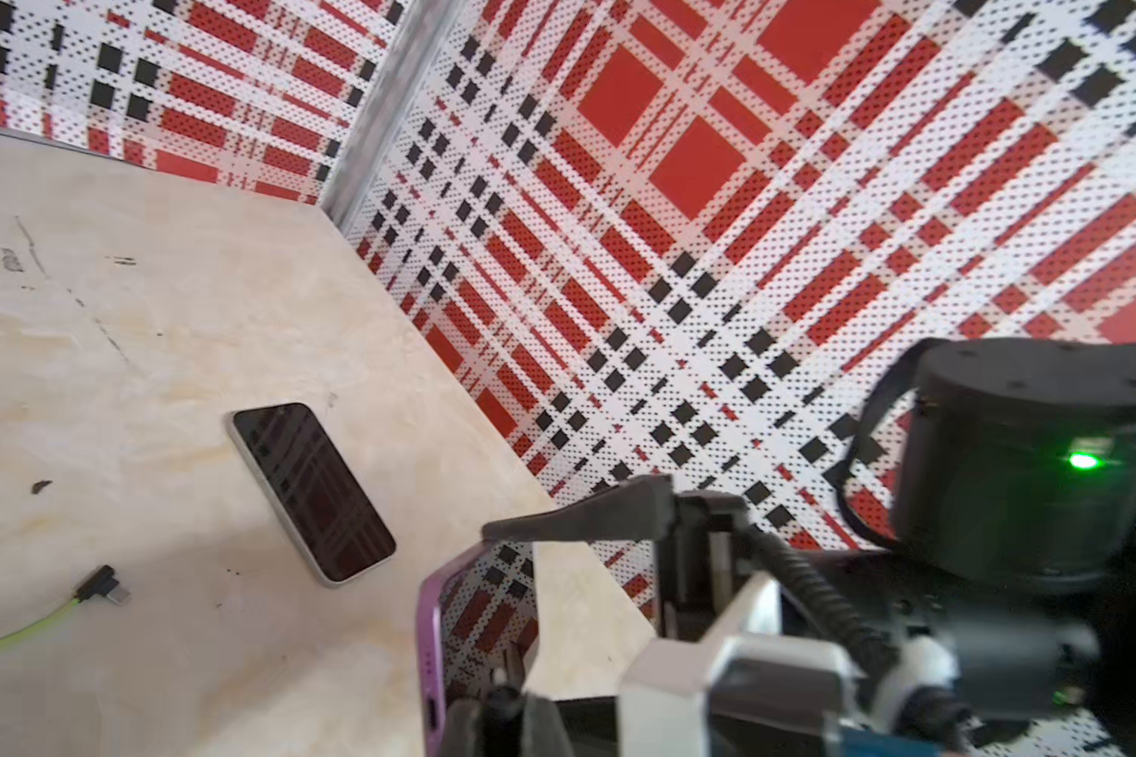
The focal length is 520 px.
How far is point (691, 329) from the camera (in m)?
0.563
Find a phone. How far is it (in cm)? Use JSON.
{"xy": [332, 521], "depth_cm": 38.7}
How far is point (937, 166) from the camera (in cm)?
44.1
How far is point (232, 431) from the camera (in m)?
0.387
